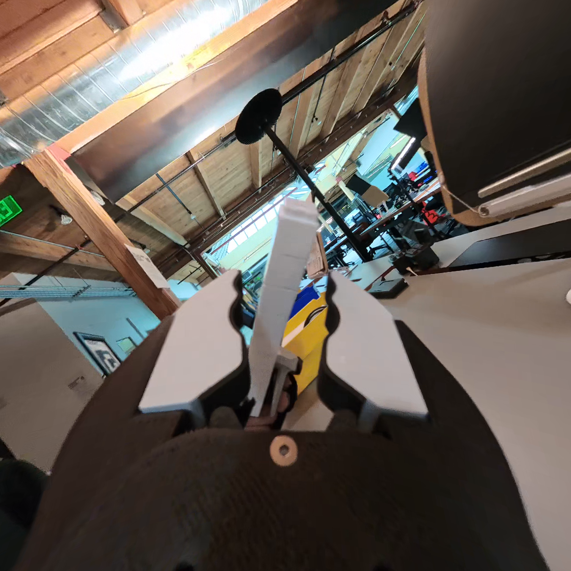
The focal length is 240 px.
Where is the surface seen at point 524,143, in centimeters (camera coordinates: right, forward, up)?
(20.3, 20.4, 12.1)

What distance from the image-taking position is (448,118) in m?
0.27

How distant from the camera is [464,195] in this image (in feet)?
0.89

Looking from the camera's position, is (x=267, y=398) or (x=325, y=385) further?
(x=267, y=398)

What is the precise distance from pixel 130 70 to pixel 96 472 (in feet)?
7.86

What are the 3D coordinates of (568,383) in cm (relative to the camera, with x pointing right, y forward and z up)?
(23.8, 20.2, -8.2)

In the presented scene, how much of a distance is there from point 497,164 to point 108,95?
7.606ft

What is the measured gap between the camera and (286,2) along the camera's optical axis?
215.5cm

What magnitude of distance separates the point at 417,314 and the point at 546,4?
0.39 metres

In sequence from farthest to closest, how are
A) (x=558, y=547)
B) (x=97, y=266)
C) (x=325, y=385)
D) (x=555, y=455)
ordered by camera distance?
(x=97, y=266) → (x=555, y=455) → (x=558, y=547) → (x=325, y=385)

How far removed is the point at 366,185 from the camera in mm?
2647

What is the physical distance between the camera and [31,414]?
3.15 metres

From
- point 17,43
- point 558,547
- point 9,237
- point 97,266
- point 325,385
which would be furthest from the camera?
point 97,266

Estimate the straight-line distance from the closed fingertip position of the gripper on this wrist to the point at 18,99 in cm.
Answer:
237.1

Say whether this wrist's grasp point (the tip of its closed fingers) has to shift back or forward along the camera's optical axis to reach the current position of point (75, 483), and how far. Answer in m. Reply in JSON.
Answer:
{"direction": "back", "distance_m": 0.097}

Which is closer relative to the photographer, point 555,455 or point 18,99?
point 555,455

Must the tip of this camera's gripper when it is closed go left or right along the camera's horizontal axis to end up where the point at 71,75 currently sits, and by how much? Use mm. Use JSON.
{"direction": "left", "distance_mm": 1349}

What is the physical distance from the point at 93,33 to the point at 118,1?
1.515 feet

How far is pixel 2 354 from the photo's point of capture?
326.1 cm

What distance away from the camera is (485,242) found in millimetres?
523

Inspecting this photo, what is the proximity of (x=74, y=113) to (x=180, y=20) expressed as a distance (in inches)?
37.04

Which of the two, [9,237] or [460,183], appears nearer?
[460,183]

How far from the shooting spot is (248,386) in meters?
0.08

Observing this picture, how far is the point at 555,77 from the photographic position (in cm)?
17.5

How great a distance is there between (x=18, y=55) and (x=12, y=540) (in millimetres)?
2940

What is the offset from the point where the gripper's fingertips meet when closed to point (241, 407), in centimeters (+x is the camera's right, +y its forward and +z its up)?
(-3.8, 6.4, -11.4)

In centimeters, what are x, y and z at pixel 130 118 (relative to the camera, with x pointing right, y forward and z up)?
(-137.4, 211.8, 147.4)
